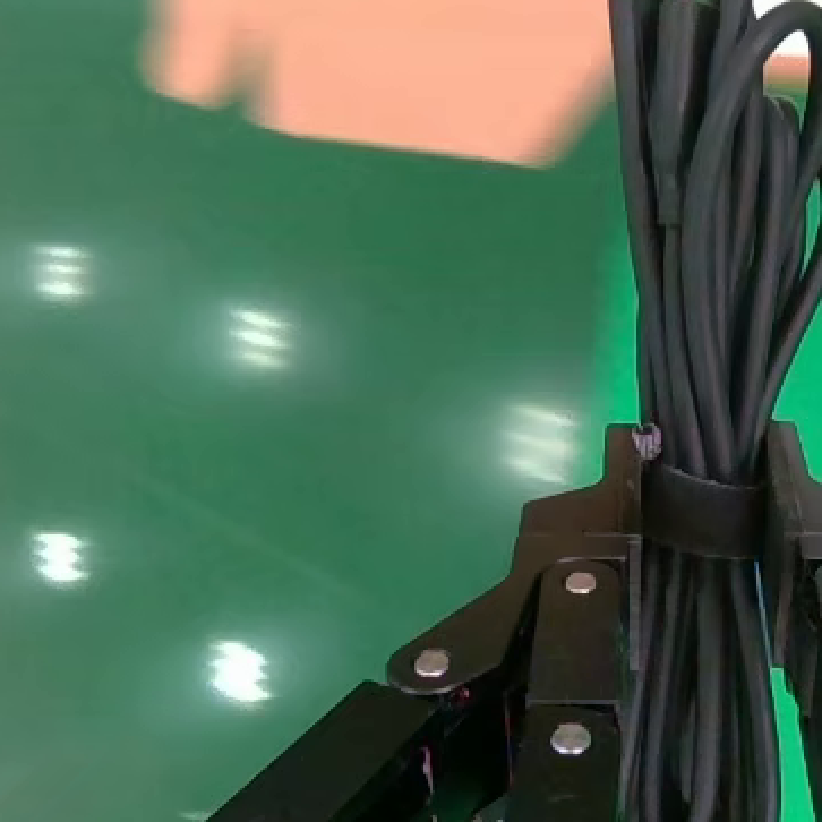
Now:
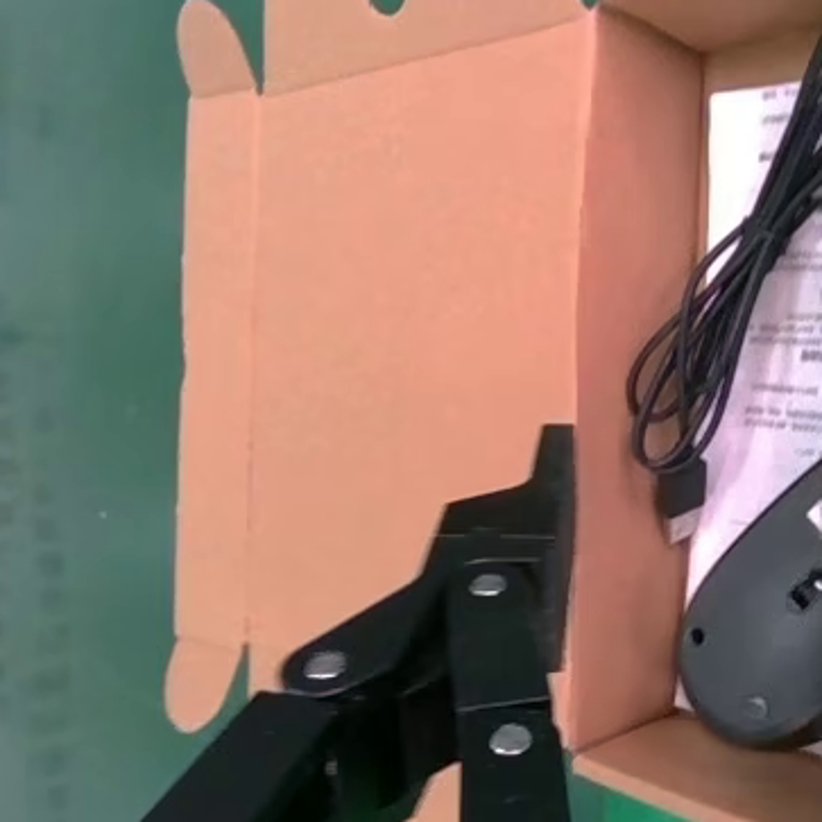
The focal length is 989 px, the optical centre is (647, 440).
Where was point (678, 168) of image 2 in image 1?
out of view
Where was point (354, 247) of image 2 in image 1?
out of view
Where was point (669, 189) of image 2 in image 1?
out of view
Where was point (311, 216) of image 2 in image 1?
out of view
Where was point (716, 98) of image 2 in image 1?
out of view
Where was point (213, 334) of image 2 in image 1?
out of view
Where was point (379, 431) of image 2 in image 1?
out of view
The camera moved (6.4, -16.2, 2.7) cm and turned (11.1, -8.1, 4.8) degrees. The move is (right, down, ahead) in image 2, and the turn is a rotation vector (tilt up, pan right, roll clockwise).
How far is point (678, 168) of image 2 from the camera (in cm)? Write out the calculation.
Same point in image 1: out of view, so can't triangulate
Estimated depth ≈ 30.5 cm
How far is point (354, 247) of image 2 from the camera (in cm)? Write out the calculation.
Same point in image 1: out of view, so can't triangulate
Estimated depth ≈ 39.3 cm
